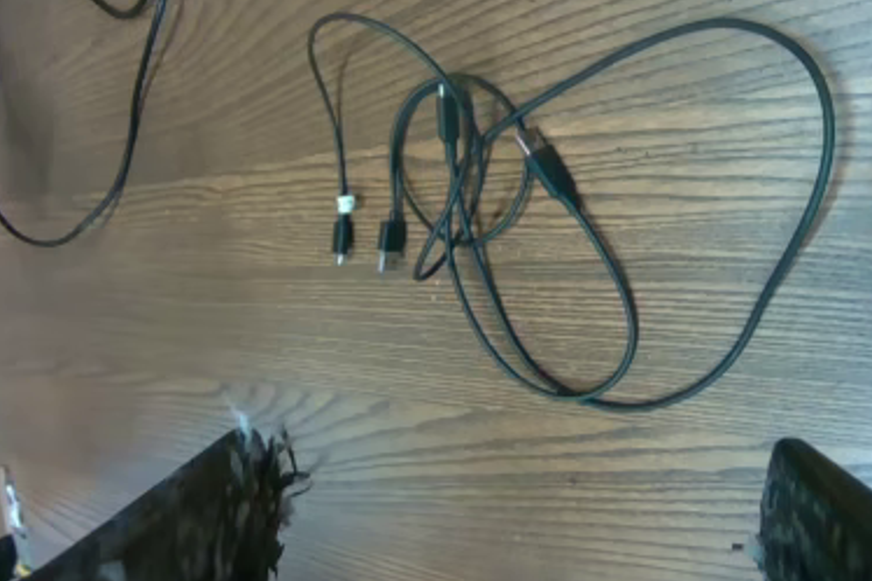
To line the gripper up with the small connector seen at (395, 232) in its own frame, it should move 0.09 m to the left and 0.14 m down.
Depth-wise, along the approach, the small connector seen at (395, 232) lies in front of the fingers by 0.34 m.
